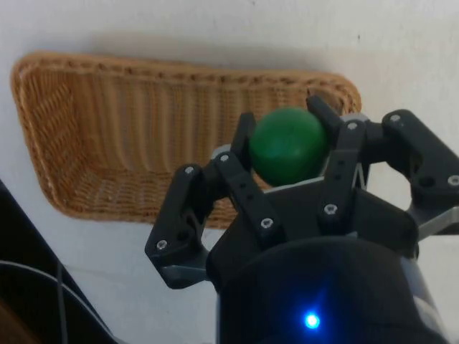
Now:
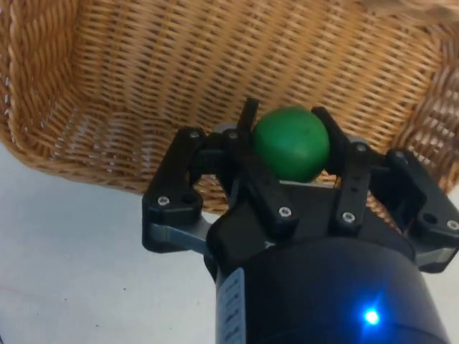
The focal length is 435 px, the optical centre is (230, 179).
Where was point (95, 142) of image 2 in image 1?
[109, 195]
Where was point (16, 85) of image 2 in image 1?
[50, 177]
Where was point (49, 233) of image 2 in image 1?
[114, 253]
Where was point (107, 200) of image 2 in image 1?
[141, 226]
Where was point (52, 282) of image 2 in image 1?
[127, 286]
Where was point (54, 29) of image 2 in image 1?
[66, 140]
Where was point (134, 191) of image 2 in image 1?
[135, 222]
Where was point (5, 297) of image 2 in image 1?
[101, 300]
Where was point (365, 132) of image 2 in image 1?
hidden
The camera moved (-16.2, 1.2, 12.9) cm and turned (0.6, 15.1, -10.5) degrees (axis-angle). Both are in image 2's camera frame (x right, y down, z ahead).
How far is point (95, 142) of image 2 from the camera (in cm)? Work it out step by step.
Same point in image 1: (109, 195)
Lens distortion: small
With the camera's turn undone = (109, 195) rotated by (-0.6, -15.1, 10.5) degrees = (-29, 165)
Shift in x = -29 - 95 = -124 px
Pixels from centre = -29 - 230 = -259 px
Depth = (focal length · move right - pixels from centre · move ahead) / shift = (435 · (-16.2) - (-259) · 12.9) / (-124) = (-7047 - (-3341.1)) / (-124) = -3705.9 / (-124) = 29.9 cm
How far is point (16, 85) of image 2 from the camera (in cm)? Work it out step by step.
Same point in image 1: (50, 177)
Lens distortion: small
With the camera's turn undone = (50, 177) rotated by (-0.6, -15.1, 10.5) degrees = (-100, 132)
Shift in x = -100 - 16 = -116 px
Pixels from centre = -100 - 230 = -330 px
Depth = (focal length · move right - pixels from centre · move ahead) / shift = (435 · (-16.2) - (-330) · 12.9) / (-116) = (-7047 - (-4257)) / (-116) = -2790 / (-116) = 24.1 cm
